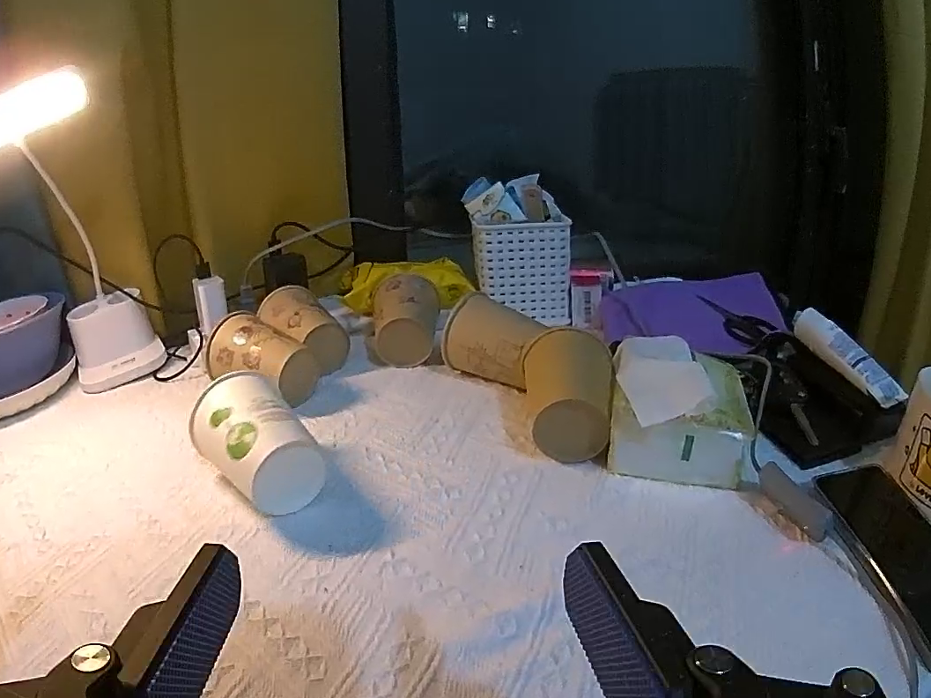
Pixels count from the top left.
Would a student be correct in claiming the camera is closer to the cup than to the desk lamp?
yes
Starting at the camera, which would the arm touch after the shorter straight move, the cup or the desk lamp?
the cup
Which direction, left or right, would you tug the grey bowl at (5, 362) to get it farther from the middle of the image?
left
